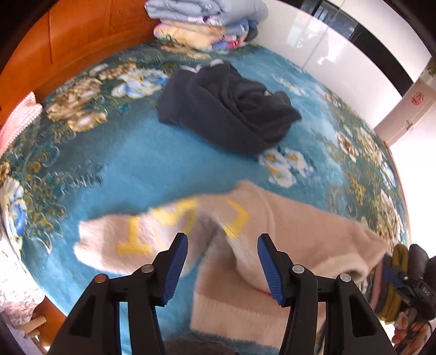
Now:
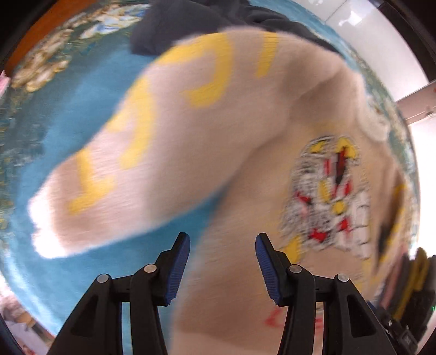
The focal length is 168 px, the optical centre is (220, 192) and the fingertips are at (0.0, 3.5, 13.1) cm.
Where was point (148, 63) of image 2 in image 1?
[175, 134]
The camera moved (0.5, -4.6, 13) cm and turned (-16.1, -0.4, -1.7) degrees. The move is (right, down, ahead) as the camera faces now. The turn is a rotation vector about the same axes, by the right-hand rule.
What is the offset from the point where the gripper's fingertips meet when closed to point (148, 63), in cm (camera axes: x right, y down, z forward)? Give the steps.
In image 1: (175, 134)
Lens distortion: too large to triangulate
Estimated depth ≈ 16.3 cm
Right of the camera ≈ -9.9 cm
Down from the camera ≈ -17.7 cm
From the fingertips = (right, down, depth) - fingertips = (-9.9, -17.7, 16.3) - (0.0, 3.5, 13.1) = (-9.9, -21.2, 3.2) cm
Would the fingertips close on that exact spot? no
